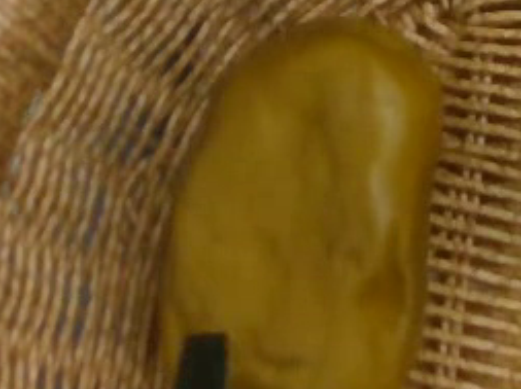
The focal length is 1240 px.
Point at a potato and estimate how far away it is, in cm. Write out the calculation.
Location: (309, 229)
Opposite edges: (173, 214), (426, 250)
Size in the image = √((426 − 173)² + (250 − 214)²) = 256 px
True size ≈ 5.2 cm
Distance from the camera = focal length × true size / size in the image = 1240 × 5.2 / 256 = 25.2 cm
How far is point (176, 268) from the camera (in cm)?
25.3
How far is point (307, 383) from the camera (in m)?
0.244
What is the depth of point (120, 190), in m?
0.295
